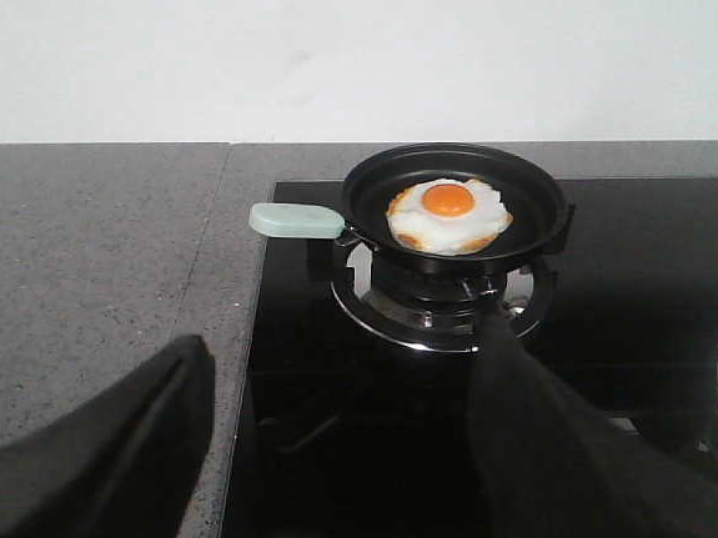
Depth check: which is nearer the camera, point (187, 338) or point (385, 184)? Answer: point (187, 338)
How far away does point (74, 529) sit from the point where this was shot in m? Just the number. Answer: 0.071
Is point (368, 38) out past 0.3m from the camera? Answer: Yes
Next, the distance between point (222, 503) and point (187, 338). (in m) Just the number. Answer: 0.274
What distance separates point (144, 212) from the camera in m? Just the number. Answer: 0.592
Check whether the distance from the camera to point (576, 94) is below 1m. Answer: Yes
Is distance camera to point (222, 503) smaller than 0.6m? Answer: Yes
